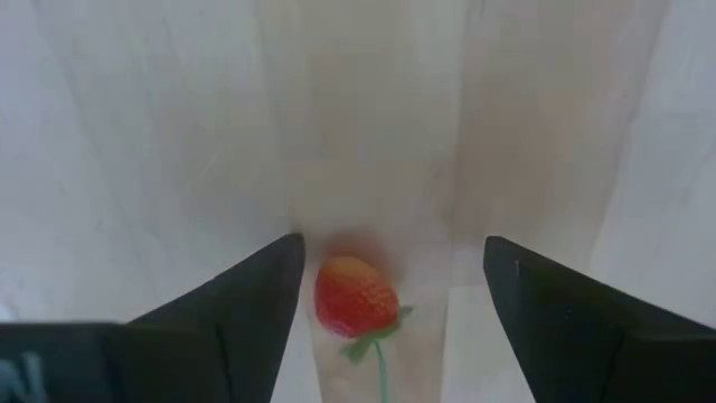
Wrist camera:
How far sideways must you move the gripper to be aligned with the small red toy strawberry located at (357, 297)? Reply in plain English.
My estimate is 0.011 m to the left.
